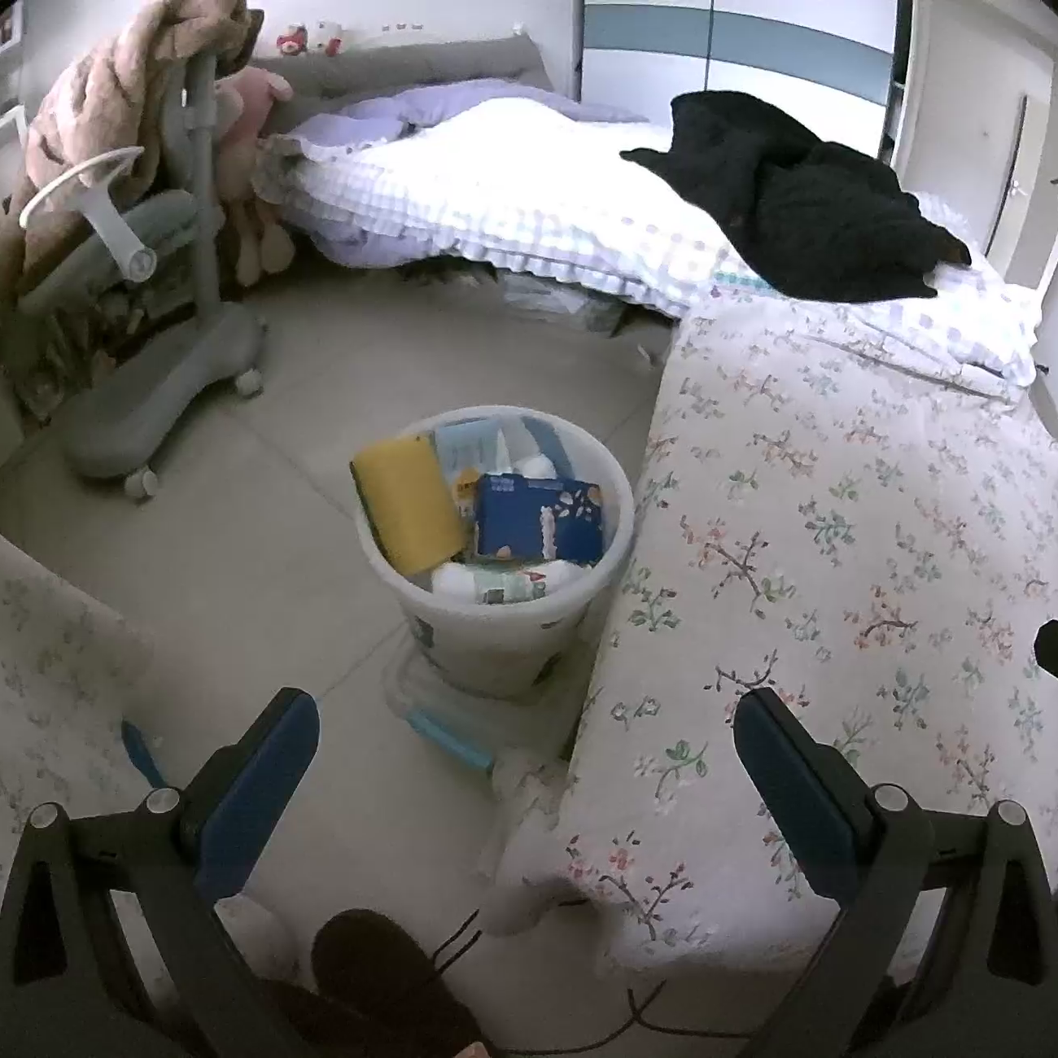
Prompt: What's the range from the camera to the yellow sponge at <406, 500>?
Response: I'd estimate 31.3 centimeters.

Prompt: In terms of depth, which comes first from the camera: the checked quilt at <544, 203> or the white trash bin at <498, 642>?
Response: Looks like the white trash bin.

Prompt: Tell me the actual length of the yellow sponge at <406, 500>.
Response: Best guess, 9.1 centimeters.

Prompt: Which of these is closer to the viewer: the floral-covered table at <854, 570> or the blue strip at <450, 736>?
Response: The floral-covered table, it seems.

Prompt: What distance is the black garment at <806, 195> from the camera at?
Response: 44.4 centimeters from the camera.

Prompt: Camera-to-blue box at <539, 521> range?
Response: Looks like 34.9 centimeters.

